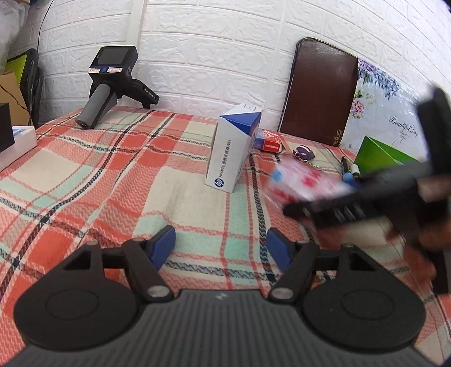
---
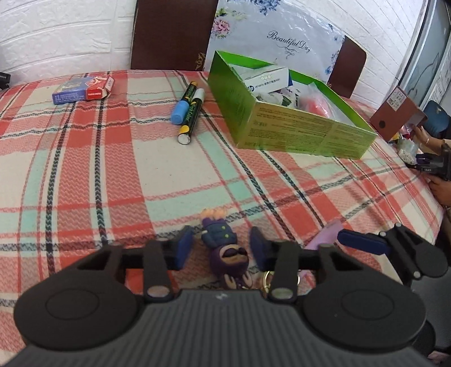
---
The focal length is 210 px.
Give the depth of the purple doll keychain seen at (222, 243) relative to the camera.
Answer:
Approximately 5.3 inches
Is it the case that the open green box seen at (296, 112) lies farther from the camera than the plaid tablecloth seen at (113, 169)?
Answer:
Yes
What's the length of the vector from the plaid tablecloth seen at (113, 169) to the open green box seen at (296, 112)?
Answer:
Approximately 8.4 inches
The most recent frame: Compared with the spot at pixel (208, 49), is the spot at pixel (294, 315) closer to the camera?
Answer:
Yes
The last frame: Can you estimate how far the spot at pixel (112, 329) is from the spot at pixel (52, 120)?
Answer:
Approximately 11.2 inches
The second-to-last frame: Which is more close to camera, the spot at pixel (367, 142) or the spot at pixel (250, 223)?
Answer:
The spot at pixel (250, 223)
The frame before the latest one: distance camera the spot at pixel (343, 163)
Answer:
Approximately 13.4 inches
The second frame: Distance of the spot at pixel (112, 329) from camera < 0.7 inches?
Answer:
No
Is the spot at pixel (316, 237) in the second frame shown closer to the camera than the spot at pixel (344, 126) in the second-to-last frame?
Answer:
Yes
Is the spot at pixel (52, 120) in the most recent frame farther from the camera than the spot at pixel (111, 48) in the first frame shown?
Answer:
No
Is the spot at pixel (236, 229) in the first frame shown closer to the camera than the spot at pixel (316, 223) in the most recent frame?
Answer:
Yes
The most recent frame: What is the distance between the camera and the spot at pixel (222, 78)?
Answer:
Approximately 12.1 inches
